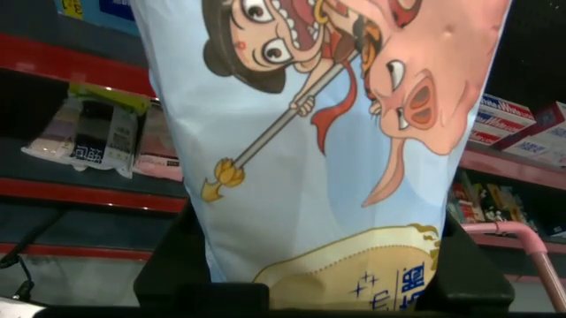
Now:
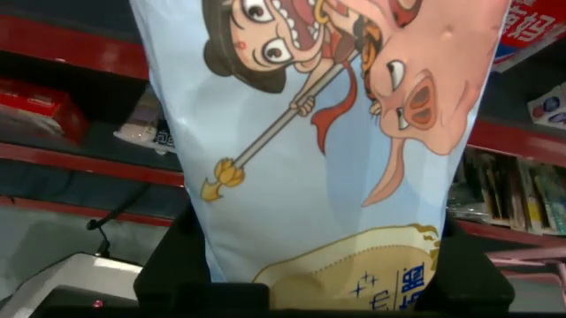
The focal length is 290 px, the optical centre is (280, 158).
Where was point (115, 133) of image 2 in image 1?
[23, 149]
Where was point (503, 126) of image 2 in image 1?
hidden
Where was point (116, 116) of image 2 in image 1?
[25, 131]
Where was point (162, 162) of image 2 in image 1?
[82, 178]
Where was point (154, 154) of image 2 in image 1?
[71, 170]
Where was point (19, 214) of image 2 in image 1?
out of view
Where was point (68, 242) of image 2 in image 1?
out of view
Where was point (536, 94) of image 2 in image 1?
hidden
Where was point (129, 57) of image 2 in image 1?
[40, 56]
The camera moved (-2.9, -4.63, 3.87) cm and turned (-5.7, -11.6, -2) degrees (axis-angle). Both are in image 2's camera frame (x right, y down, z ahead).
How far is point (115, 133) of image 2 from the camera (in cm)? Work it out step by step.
Same point in image 1: (23, 149)
Lens distortion: small
Corrected for the turn = (23, 149) rotated by (5.7, 11.6, 2) degrees = (112, 116)
Disparity in y = 116 - 133 = -17 px
Pixels from centre = 116 - 158 = -42 px
Depth = (focal length × move down - pixels from centre × move ahead) / disparity = (290 × (-4.63) - (-42) × 3.87) / (-17) = (-1342.7 - (-162.54)) / (-17) = -1180.16 / (-17) = 69.4 cm
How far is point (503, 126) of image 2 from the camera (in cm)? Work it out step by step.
Same point in image 1: hidden, so can't triangulate
Estimated depth ≈ 38.7 cm
